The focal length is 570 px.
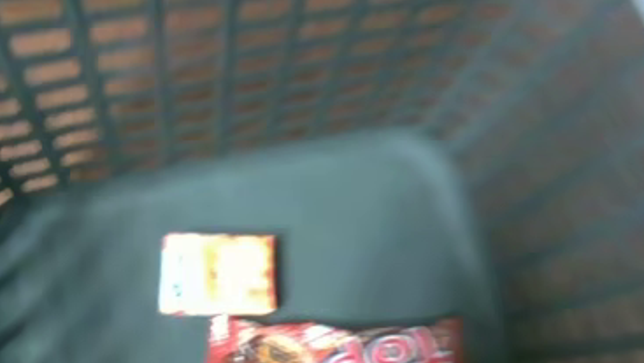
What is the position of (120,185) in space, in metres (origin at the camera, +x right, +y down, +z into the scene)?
(-0.146, 0.003, 0.400)

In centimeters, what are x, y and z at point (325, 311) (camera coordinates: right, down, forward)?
(0.2, 9.4, 40.6)

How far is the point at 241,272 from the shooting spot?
14.80 inches

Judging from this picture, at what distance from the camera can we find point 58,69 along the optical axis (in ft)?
0.913

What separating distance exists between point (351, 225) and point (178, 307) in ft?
0.482

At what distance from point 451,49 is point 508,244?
144 millimetres

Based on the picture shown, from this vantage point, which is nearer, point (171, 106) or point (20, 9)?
point (20, 9)

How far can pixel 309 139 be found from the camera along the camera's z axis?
44.1cm

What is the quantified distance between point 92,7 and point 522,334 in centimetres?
35.1

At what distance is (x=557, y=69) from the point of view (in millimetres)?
350

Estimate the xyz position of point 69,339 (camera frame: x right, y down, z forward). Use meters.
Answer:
(-0.170, 0.106, 0.361)

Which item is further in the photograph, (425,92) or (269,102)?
(425,92)

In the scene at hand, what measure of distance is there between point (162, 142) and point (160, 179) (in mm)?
44

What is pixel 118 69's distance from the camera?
0.294 metres

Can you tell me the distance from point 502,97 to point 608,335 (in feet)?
0.533

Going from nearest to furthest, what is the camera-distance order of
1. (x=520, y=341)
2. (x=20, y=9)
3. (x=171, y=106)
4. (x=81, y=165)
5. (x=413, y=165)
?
(x=20, y=9)
(x=171, y=106)
(x=81, y=165)
(x=520, y=341)
(x=413, y=165)

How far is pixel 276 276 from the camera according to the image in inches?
16.06

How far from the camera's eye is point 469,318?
1.396 ft

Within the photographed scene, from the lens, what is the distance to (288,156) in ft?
1.457

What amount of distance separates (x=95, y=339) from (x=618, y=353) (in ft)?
1.065

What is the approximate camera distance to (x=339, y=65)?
36.5 centimetres

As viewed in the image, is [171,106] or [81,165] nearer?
[171,106]

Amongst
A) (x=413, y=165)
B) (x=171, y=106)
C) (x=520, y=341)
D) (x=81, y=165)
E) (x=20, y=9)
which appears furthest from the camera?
(x=413, y=165)
